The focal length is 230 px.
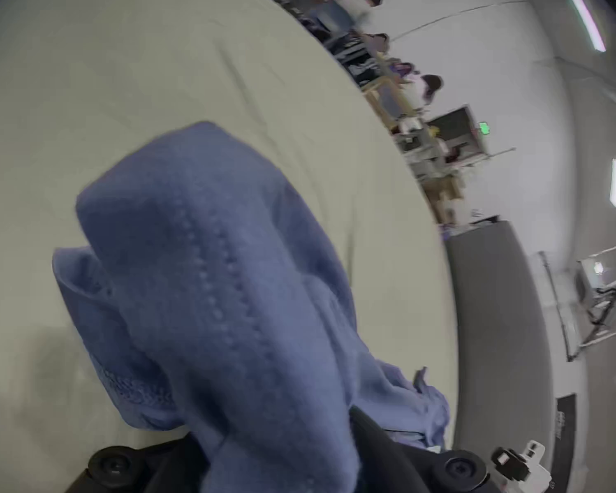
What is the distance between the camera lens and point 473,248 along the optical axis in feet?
4.07

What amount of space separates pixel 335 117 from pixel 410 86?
7.803 feet

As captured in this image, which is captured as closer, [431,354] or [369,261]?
[369,261]

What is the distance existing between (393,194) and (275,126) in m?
0.36

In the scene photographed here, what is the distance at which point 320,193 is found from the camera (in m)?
0.28

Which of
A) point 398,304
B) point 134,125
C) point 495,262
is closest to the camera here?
point 134,125

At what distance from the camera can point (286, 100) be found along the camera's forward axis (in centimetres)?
28.9

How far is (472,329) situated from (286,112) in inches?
48.37

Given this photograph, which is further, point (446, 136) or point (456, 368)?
point (446, 136)

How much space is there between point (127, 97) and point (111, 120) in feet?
0.10

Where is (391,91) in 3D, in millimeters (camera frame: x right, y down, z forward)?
(943, -1733, 2162)

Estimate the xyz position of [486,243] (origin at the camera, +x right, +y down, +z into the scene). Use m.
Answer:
(1.109, -0.052, 1.190)

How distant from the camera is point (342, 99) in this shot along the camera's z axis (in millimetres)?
479

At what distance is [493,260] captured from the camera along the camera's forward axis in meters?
1.09

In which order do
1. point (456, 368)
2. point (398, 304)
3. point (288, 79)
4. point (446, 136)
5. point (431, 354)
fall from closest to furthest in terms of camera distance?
point (288, 79) < point (398, 304) < point (431, 354) < point (456, 368) < point (446, 136)

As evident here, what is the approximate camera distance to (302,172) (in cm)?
26.5

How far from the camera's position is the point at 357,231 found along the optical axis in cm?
32.8

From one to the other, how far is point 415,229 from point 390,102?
2.37 meters

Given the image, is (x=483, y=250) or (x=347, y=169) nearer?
(x=347, y=169)

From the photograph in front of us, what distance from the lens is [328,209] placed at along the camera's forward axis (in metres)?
0.28

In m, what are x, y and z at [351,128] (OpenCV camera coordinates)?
(0.092, -0.246, 0.446)

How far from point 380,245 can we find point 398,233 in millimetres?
124

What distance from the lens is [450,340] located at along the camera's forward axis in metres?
0.75
